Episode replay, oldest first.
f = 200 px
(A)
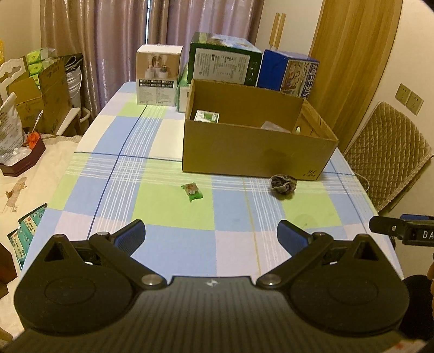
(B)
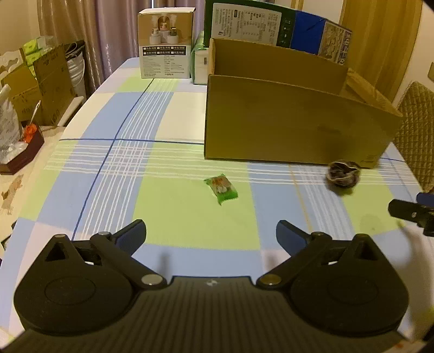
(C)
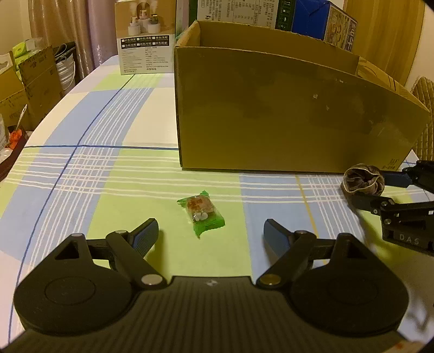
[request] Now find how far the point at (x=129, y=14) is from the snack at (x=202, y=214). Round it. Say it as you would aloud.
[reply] sixteen inches
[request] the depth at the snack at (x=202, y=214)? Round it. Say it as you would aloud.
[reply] seven inches
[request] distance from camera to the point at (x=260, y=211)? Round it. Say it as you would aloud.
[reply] seven inches
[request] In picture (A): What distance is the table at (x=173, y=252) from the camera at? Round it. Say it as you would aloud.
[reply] twelve inches
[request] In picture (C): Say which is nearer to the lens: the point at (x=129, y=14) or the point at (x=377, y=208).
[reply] the point at (x=377, y=208)
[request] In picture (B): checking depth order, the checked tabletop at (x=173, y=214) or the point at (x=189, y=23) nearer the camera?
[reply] the checked tabletop at (x=173, y=214)
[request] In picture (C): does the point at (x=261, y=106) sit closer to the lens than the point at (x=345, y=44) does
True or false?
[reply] true
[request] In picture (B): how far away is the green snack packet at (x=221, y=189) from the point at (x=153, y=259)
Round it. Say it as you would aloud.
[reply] five inches
